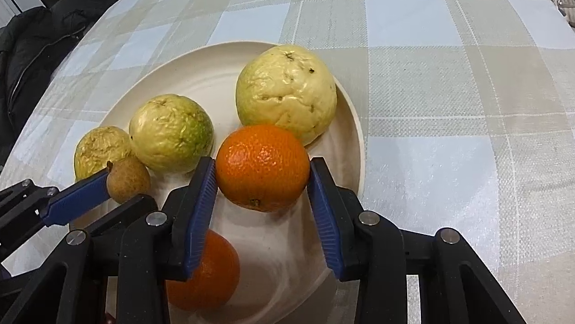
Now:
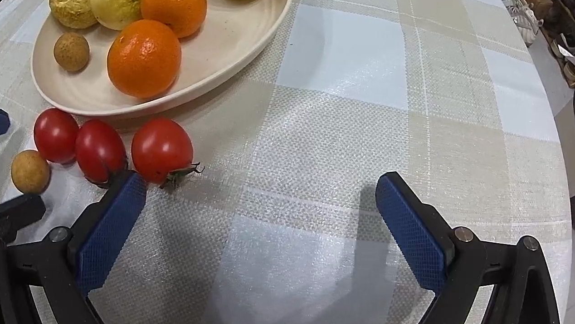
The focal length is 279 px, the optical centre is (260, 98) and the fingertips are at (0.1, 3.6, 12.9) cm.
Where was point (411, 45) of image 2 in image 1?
[503, 170]
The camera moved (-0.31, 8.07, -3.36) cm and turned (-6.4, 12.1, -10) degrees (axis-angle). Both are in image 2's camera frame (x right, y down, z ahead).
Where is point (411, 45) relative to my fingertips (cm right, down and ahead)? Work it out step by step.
Same point in image 1: (503, 170)
Lens distortion: too large to triangulate
Depth ≈ 16.7 cm
Right of the camera ≈ 10.2 cm
Down from the camera ≈ -3.6 cm
From the fingertips = (right, down, depth) − fingertips = (10.2, -3.6, 16.7) − (0.1, 3.6, 12.9) = (10.1, -7.2, 3.8) cm
Between the fingers? no
